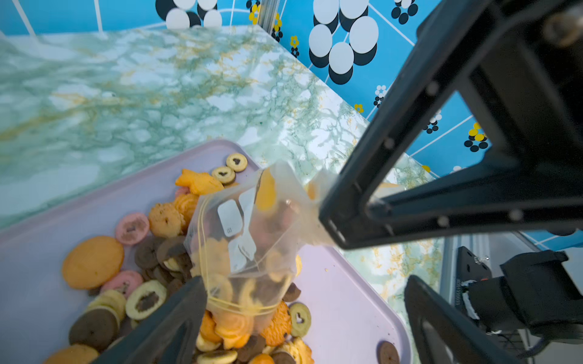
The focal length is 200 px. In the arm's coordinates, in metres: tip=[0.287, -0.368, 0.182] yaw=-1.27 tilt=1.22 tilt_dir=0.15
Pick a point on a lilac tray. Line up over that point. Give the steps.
Lilac tray: pixel (355, 320)
Spot straight below the gripper: (247, 321)
Gap right in the image ≈ 0.144 m
Gap up in the image ≈ 0.012 m
Image right, in the arm's axes = (cos(yaw), sin(yaw)) = (cos(-1.27), sin(-1.27)) = (0.296, -0.955)
Image up, in the arm's axes = (-sin(yaw), cos(yaw)) = (0.955, 0.296)
Move = gap right · image right + gap up · image up = 0.144 · (0.296, -0.955) + 0.012 · (0.955, 0.296) = (0.054, -0.134) m
Target = tip + move = (0.287, -0.368) + (0.054, -0.134) = (0.341, -0.502) m
Length of the move = √(0.054² + (-0.134)²) = 0.144 m
Lined up before the move (within 0.02 m)? 0.144 ≥ 0.02, so no
